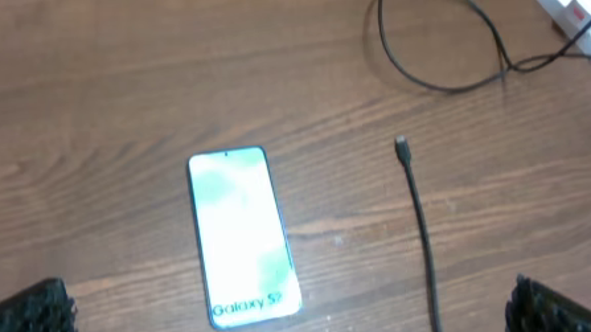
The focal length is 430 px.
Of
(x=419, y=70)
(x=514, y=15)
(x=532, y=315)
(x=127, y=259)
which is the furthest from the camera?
(x=514, y=15)

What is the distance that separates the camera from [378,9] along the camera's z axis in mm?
505

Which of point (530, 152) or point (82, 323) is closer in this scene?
point (82, 323)

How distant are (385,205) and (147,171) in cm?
23.0

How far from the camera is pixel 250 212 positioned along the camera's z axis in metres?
0.389

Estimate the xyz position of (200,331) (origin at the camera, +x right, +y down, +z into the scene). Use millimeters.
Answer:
(-76, 132, 345)

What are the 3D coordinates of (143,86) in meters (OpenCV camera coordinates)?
(-0.159, -0.083, 0.442)

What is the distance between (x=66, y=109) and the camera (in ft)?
1.360

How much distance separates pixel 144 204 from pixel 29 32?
0.246 meters

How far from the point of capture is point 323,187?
0.421m

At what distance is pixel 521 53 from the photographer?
22.04 inches

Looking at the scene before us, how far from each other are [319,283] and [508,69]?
1.198 feet

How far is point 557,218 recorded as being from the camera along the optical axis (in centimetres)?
44.9

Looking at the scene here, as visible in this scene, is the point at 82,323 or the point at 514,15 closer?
the point at 82,323

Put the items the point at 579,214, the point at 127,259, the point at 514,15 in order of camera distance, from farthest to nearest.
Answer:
1. the point at 514,15
2. the point at 579,214
3. the point at 127,259

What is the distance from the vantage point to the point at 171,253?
14.50 inches

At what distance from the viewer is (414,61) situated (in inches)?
20.53

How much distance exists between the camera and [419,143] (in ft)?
1.528

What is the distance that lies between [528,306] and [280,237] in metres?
0.300

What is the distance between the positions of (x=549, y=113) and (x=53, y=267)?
0.549 meters

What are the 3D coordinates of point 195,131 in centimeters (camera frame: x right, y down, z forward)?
(-10.1, -3.5, 42.7)

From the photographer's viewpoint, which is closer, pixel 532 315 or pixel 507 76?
pixel 532 315

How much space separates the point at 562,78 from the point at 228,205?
1.489 ft
